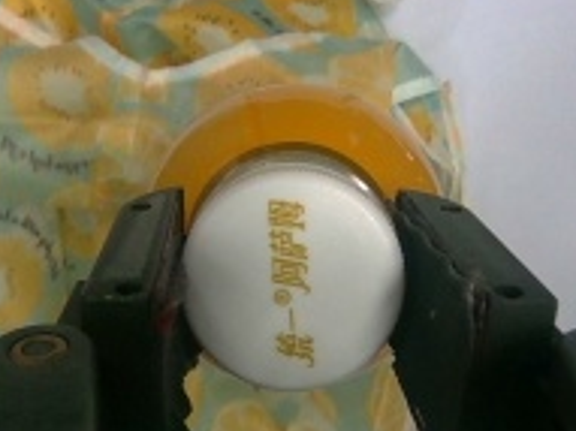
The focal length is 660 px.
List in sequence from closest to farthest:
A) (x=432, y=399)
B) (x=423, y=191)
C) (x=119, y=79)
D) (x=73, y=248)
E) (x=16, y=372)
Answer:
(x=16, y=372) < (x=432, y=399) < (x=423, y=191) < (x=119, y=79) < (x=73, y=248)

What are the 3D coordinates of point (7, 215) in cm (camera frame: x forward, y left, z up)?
(27.6, 12.3, 0.0)

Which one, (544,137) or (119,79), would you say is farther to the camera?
(544,137)

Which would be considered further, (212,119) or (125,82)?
(125,82)

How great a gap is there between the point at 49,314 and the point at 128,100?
11.1 cm

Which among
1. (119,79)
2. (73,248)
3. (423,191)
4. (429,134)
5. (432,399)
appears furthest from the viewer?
(73,248)

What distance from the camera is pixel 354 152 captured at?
11.6cm

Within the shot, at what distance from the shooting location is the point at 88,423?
60 millimetres

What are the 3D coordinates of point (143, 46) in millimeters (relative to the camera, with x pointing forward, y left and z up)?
(266, 60, 69)

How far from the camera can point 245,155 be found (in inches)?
4.36

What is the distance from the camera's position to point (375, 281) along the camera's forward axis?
9.3cm

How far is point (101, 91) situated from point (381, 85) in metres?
0.112

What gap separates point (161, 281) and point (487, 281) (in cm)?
3.9

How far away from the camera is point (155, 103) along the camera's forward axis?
0.852 ft

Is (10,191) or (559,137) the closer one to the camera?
(10,191)

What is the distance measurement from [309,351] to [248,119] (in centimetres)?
4.6

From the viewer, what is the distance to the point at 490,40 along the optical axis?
1.076 feet

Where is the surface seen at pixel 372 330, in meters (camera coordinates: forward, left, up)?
(0.095, -0.012, -0.016)

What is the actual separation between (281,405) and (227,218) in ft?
0.607

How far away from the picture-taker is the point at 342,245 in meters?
0.092

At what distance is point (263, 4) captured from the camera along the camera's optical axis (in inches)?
11.61

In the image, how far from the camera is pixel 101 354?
0.076 metres

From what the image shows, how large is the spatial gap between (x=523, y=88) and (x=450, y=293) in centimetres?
27.3
